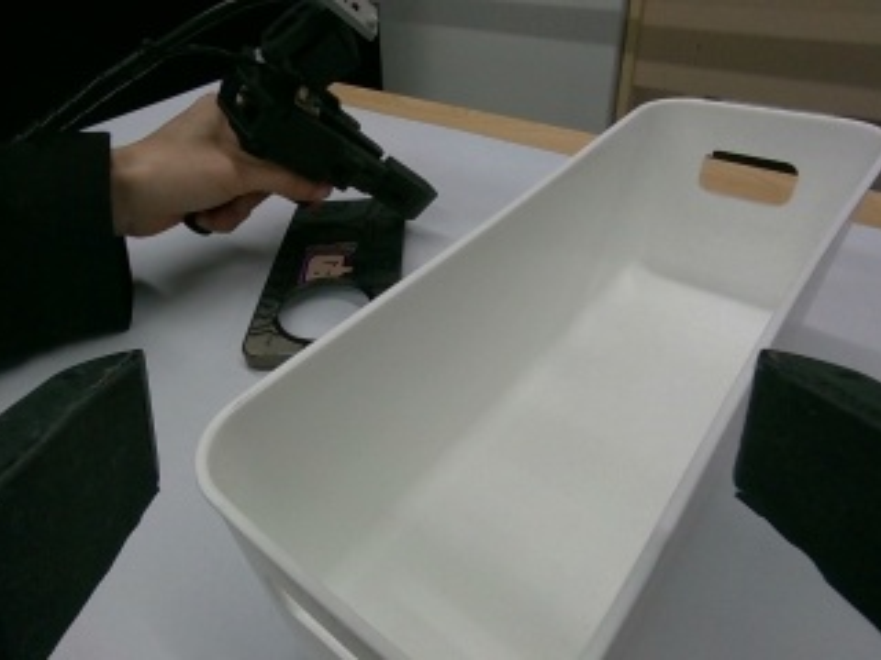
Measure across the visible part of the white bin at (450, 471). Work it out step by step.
Actual span ≈ 20.9 cm
Edge pixels: (292, 619), (846, 217)
Span in the image = √((846 − 292)² + (619 − 217)²) = 684 px
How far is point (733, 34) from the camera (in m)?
1.254
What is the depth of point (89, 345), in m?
0.334
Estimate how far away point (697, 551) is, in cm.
20.6
